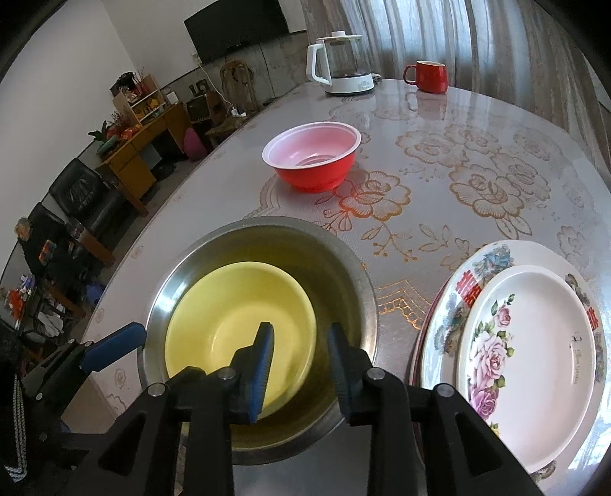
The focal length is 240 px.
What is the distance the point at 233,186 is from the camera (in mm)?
317

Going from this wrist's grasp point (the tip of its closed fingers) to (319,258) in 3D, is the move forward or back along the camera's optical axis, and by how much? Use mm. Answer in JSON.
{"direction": "forward", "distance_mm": 29}

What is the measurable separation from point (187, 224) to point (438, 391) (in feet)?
1.07

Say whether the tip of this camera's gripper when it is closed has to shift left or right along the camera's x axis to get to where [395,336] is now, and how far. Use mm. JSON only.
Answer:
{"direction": "right", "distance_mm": 68}

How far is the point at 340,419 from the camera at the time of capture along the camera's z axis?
3.64 inches

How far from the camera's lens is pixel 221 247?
18.3cm

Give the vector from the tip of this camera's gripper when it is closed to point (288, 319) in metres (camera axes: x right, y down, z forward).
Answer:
(-0.010, 0.002, 0.035)

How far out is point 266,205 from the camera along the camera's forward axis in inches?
10.65

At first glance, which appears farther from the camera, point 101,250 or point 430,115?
point 101,250

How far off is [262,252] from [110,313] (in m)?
0.26

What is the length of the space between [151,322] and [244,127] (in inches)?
18.90

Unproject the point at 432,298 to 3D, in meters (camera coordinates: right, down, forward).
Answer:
(0.104, 0.026, 0.164)

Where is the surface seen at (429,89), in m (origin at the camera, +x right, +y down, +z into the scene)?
(0.327, -0.449, 0.401)

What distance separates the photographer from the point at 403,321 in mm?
161

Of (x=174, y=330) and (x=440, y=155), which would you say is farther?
(x=440, y=155)

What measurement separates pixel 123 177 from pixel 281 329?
101.12 inches

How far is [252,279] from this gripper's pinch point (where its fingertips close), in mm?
63

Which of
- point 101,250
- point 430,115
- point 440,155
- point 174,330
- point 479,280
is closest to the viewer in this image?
point 479,280

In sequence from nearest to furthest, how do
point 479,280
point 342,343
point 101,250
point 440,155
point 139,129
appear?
point 342,343
point 479,280
point 440,155
point 101,250
point 139,129

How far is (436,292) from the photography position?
16.5cm

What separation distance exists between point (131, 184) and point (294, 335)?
8.612ft

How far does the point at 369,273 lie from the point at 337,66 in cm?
52.1

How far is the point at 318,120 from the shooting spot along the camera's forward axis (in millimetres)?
390

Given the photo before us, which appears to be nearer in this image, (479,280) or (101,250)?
(479,280)

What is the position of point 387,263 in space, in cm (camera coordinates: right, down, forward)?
(7.4, -0.2, 19.1)

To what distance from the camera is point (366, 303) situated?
12.3 centimetres

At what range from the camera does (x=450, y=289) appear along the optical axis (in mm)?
124
